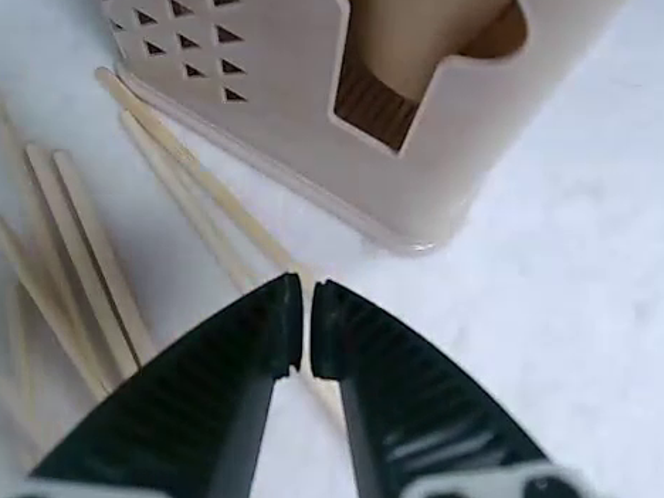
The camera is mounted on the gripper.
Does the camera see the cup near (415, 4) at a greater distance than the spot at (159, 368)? yes
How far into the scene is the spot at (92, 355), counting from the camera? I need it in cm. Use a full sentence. The spot at (92, 355) has a depth from the camera of 20.3 cm.
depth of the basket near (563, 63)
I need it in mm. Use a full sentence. From the lens, the basket near (563, 63) is about 124 mm away.
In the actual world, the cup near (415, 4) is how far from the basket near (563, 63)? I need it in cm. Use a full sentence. Between the cup near (415, 4) and the basket near (563, 63), the distance is 3.2 cm.
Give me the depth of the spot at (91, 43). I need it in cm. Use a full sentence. Along the camera's viewing axis, the spot at (91, 43) is 24.7 cm out.
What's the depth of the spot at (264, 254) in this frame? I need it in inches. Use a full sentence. The z-distance from the camera to the spot at (264, 254) is 8.6 in.
